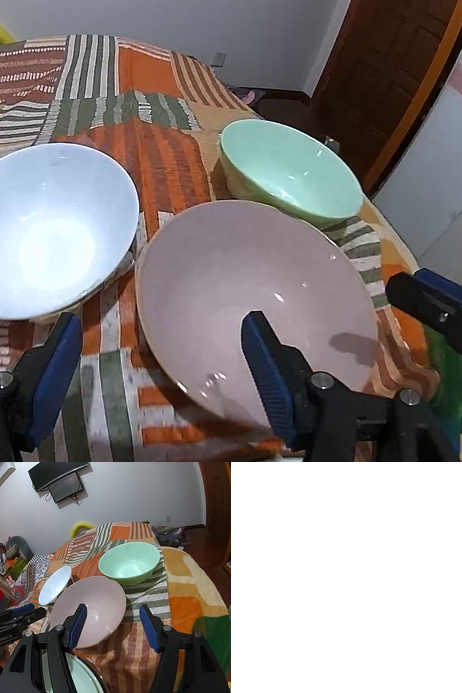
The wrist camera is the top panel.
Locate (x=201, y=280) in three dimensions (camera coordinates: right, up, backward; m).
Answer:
(-0.019, -0.032, -0.203)

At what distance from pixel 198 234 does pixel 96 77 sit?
1.375 ft

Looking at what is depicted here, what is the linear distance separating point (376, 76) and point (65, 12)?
1732mm

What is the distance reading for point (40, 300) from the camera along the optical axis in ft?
0.596

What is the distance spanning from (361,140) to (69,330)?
6.949 feet

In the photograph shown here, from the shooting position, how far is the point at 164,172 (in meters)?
0.269

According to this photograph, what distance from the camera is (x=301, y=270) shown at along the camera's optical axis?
227 millimetres

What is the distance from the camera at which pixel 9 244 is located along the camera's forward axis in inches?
7.62

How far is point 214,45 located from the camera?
152.6cm

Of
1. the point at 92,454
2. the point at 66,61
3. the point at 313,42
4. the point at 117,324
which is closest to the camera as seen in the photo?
the point at 92,454

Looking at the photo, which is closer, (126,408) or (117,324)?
(126,408)

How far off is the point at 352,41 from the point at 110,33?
150.8cm

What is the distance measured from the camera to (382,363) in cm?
22.8

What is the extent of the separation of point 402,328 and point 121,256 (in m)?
0.256

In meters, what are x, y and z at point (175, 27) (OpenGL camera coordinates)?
(-0.221, 1.000, -1.316)

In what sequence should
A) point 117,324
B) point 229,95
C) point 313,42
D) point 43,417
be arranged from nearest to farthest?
point 43,417, point 117,324, point 229,95, point 313,42

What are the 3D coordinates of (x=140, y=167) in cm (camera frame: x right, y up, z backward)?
(-7.7, 5.6, -26.4)

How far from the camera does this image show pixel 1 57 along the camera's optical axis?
0.418 meters

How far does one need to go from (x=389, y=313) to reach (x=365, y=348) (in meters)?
0.104

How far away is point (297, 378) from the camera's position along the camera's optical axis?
0.082 m

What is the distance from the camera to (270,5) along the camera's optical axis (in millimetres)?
1478

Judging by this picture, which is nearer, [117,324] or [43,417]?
[43,417]

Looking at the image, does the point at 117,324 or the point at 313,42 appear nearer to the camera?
the point at 117,324
